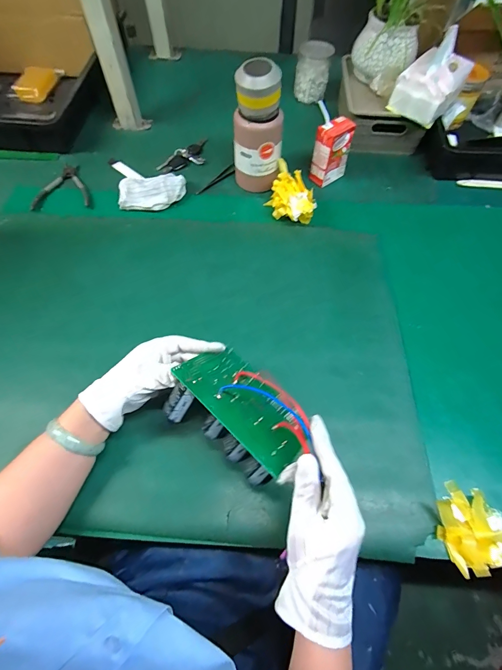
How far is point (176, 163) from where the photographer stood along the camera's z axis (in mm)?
722

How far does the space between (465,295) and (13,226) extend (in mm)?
822

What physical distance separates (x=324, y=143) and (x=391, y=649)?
122.9 centimetres

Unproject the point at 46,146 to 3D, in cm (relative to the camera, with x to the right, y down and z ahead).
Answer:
(-44.0, -40.5, 71.9)

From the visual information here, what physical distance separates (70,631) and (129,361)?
248 millimetres

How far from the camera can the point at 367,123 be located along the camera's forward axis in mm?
697

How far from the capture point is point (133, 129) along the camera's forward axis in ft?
2.600

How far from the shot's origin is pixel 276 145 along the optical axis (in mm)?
619

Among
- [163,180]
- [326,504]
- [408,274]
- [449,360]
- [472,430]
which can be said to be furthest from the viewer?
[163,180]

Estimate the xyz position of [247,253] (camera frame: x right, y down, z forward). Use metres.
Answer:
(-0.007, -0.149, 0.610)

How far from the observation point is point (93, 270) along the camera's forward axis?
1.888ft

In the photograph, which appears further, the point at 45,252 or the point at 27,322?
the point at 45,252

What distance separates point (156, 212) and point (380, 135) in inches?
19.89

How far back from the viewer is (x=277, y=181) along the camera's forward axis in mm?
634

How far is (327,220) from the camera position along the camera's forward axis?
64.3cm

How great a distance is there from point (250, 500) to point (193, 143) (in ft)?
2.385

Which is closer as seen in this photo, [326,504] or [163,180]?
[326,504]

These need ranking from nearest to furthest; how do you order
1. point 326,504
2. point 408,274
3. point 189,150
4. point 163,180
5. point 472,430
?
point 326,504 < point 472,430 < point 408,274 < point 163,180 < point 189,150

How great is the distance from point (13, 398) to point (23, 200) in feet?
1.310

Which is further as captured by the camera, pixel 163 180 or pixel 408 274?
pixel 163 180

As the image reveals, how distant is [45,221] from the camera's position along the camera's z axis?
638 mm

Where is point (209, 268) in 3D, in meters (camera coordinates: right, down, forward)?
(-0.073, -0.117, 0.588)

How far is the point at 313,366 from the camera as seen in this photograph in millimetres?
501
